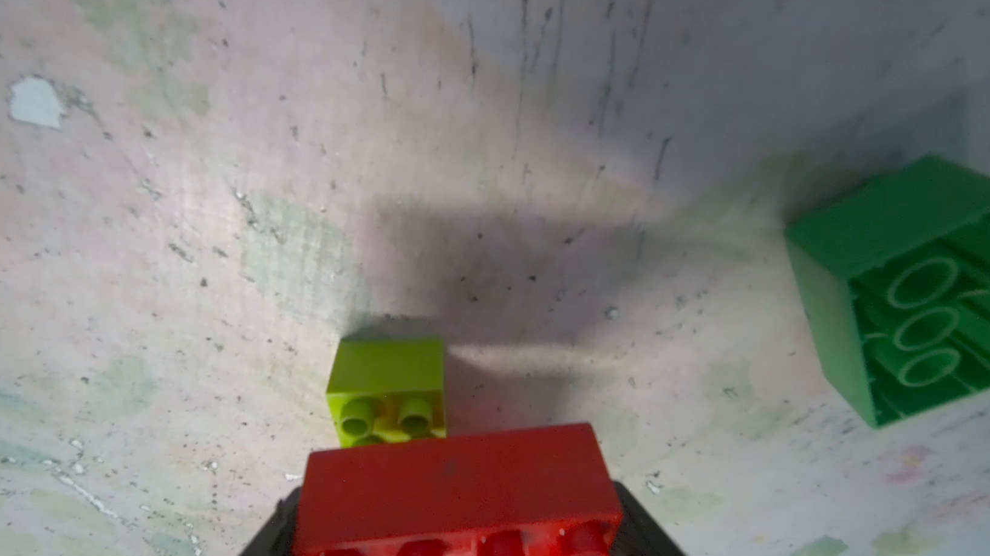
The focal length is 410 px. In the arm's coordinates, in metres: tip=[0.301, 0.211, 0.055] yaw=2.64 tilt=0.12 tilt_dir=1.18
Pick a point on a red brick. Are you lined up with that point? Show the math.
Red brick: pixel (458, 495)
Where the gripper would land: (450, 500)
Error right in the picture ~ 0.002 m
Error up in the picture ~ 0.018 m
Picture right, in the arm's axes = (cos(yaw), sin(yaw)) = (cos(2.64), sin(2.64)) = (-0.877, 0.481)
Picture up, in the arm's axes = (-sin(yaw), cos(yaw)) = (-0.481, -0.877)
Move = error right * picture right + error up * picture up = 0.002 * (-0.877, 0.481) + 0.018 * (-0.481, -0.877) = (-0.010, -0.015) m
Target = tip + move = (0.301, 0.211) + (-0.010, -0.015) = (0.291, 0.196) m
Distance to move = sqrt((-0.010)**2 + (-0.015)**2) = 0.018 m
Lined up (within 0.02 m)? 0.018 < 0.02, so yes
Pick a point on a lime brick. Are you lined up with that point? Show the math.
Lime brick: pixel (385, 377)
Where the gripper would land: (450, 500)
Error right in the picture ~ -0.017 m
Error up in the picture ~ 0.009 m
Picture right, in the arm's axes = (cos(yaw), sin(yaw)) = (cos(2.64), sin(2.64)) = (-0.877, 0.481)
Picture up, in the arm's axes = (-sin(yaw), cos(yaw)) = (-0.481, -0.877)
Move = error right * picture right + error up * picture up = -0.017 * (-0.877, 0.481) + 0.009 * (-0.481, -0.877) = (0.011, -0.016) m
Target = tip + move = (0.301, 0.211) + (0.011, -0.016) = (0.312, 0.195) m
Distance to move = sqrt(0.011**2 + (-0.016)**2) = 0.019 m
Lined up (within 0.02 m)? 0.019 < 0.02, so yes
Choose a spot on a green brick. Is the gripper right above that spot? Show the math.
Green brick: pixel (898, 280)
Where the gripper would land: (450, 500)
Error right in the picture ~ 0.100 m
Error up in the picture ~ 0.043 m
Picture right, in the arm's axes = (cos(yaw), sin(yaw)) = (cos(2.64), sin(2.64)) = (-0.877, 0.481)
Picture up, in the arm's axes = (-sin(yaw), cos(yaw)) = (-0.481, -0.877)
Move = error right * picture right + error up * picture up = 0.100 * (-0.877, 0.481) + 0.043 * (-0.481, -0.877) = (-0.108, 0.010) m
Target = tip + move = (0.301, 0.211) + (-0.108, 0.010) = (0.193, 0.221) m
Distance to move = sqrt((-0.108)**2 + 0.010**2) = 0.108 m
Lined up (within 0.02 m)? 0.108 >= 0.02, so no
